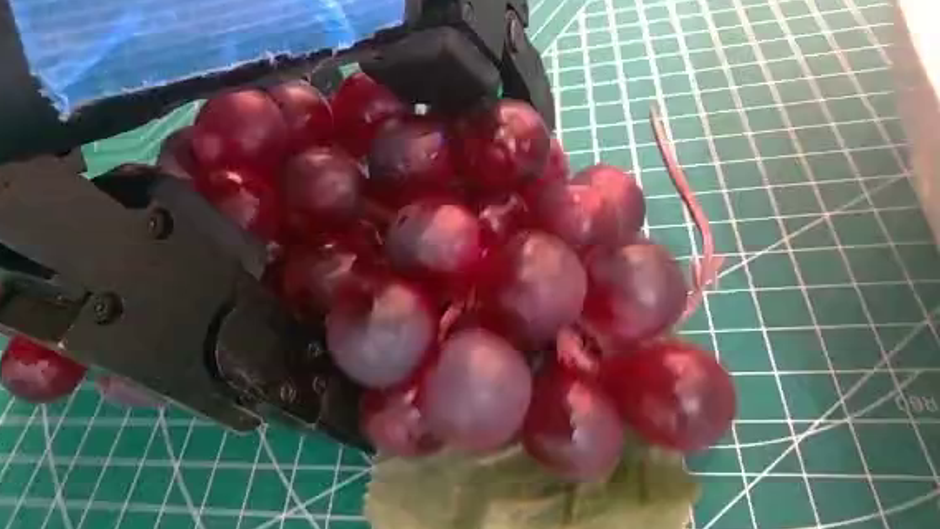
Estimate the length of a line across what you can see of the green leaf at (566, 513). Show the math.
True size ≈ 6.3 cm
Edges: (365, 513), (689, 513)
Size in pixels = 689 - 365 = 324 px
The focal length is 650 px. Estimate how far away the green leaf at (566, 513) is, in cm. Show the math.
Depth = focal length × true size / size in pixels = 650 × 6.3 / 324 = 12.6 cm
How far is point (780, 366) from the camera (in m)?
0.13
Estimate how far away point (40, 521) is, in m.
0.15
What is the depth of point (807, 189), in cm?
16.3
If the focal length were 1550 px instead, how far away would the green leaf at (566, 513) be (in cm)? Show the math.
Depth = focal length × true size / size in pixels = 1550 × 6.3 / 324 = 30.1 cm
